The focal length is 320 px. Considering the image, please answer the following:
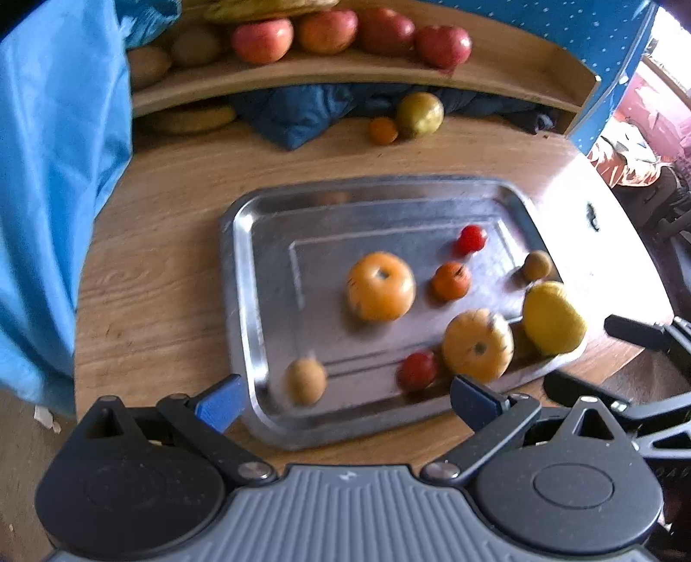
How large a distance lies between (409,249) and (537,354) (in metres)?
0.142

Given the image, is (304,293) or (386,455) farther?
(304,293)

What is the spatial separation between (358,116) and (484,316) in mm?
275

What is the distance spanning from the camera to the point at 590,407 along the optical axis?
0.244ft

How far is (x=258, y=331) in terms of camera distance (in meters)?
0.217

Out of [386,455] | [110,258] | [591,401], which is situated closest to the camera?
[591,401]

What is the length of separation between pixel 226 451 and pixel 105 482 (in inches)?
1.23

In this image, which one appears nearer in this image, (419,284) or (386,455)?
(386,455)

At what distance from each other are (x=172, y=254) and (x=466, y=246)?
248 millimetres

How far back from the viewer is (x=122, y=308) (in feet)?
0.681

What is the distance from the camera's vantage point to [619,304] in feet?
0.901

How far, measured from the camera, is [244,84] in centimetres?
25.1

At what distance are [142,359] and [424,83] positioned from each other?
387 mm

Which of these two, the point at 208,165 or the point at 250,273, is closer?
the point at 250,273

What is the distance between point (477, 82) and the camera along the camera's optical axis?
0.997 ft

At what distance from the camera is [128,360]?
193 millimetres

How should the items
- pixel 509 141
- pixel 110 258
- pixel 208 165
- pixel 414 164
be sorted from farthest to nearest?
pixel 509 141, pixel 414 164, pixel 208 165, pixel 110 258

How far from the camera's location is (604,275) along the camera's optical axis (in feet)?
0.943

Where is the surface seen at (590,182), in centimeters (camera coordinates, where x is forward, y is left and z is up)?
(35.9, -36.7, 17.5)

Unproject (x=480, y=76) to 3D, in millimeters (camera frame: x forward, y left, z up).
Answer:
(312, -169, 284)

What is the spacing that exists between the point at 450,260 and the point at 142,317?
0.256 meters

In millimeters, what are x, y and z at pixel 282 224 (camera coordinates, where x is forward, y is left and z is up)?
(256, 55, 61)

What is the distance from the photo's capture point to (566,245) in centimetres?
29.5
